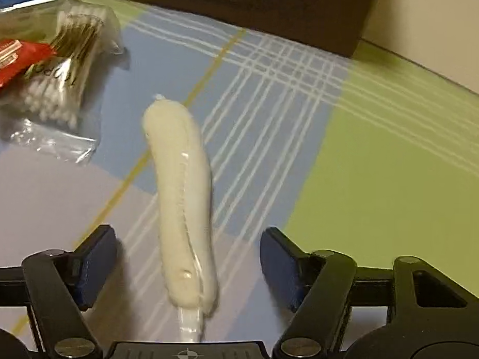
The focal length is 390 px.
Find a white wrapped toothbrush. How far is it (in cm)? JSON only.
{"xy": [183, 200], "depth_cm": 16.4}
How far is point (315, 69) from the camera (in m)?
0.229
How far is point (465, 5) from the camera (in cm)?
28.5
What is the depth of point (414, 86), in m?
0.224
